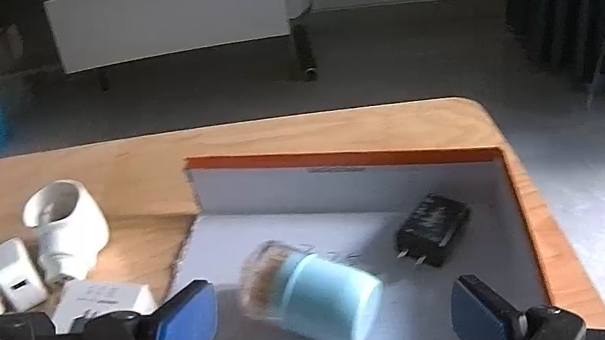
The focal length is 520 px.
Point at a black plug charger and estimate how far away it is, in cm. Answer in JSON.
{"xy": [432, 229], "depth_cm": 31.8}
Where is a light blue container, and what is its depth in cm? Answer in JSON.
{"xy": [316, 298], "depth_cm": 25.5}
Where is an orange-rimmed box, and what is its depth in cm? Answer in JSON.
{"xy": [330, 191], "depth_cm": 35.9}
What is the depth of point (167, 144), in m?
0.476
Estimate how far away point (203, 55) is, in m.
1.598
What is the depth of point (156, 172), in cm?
44.1
